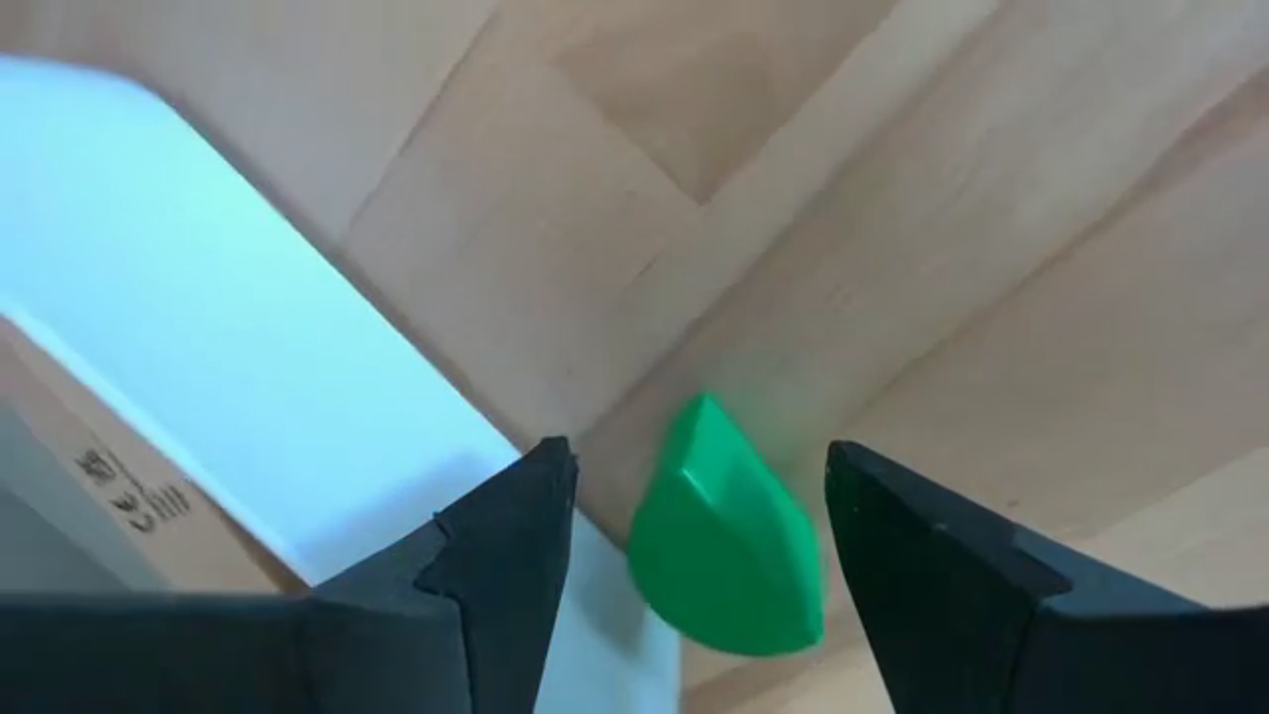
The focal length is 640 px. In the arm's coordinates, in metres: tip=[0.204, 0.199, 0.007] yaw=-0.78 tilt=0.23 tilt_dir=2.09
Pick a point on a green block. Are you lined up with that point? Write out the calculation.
Green block: pixel (732, 536)
Spot straight below the gripper: (700, 476)
Offset right in the image ≈ 0.006 m
Offset up in the image ≈ -0.008 m
Image right, in the arm's axes = (cos(yaw), sin(yaw)) = (cos(-0.78), sin(-0.78)) = (0.711, -0.703)
Image up, in the arm's axes = (-sin(yaw), cos(yaw)) = (0.703, 0.711)
Move = offset right × image right + offset up × image up = 0.006 × (0.711, -0.703) + (-0.008) × (0.703, 0.711) = (-0.001, -0.010) m
Target = tip + move = (0.204, 0.199) + (-0.001, -0.010) = (0.203, 0.189) m
Length of the move = √((-0.001)² + (-0.010)²) = 0.010 m
Lined up (within 0.02 m)? 0.010 < 0.02, so yes
